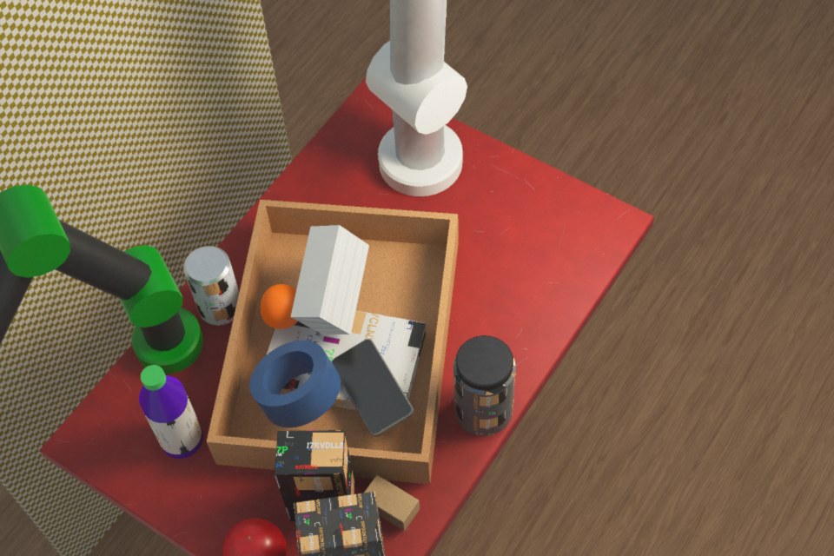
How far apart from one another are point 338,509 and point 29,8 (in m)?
0.780

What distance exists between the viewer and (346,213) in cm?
188.6

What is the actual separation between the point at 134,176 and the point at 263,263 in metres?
0.323

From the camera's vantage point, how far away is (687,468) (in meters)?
2.633

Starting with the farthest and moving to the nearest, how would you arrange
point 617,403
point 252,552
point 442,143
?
point 617,403 → point 442,143 → point 252,552

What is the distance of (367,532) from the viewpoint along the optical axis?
151.1 cm

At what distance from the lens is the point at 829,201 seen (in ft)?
9.762

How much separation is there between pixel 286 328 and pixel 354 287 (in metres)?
0.120

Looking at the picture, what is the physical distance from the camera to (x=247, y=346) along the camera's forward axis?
6.047ft

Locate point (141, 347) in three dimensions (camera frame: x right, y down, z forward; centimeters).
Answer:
(-39.8, 10.0, 181.9)

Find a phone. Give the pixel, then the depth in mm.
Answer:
[372,387], 1752 mm

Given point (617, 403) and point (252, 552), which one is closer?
point (252, 552)

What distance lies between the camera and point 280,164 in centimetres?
250.5

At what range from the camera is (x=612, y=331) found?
2.812 meters

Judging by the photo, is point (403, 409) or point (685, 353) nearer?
point (403, 409)

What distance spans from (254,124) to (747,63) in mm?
1459

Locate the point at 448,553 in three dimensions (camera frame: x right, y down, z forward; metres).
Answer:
(0.064, 0.559, 2.555)

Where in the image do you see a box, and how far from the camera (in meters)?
(339, 526), 1.516 meters

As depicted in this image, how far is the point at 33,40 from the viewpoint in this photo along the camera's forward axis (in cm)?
171.3
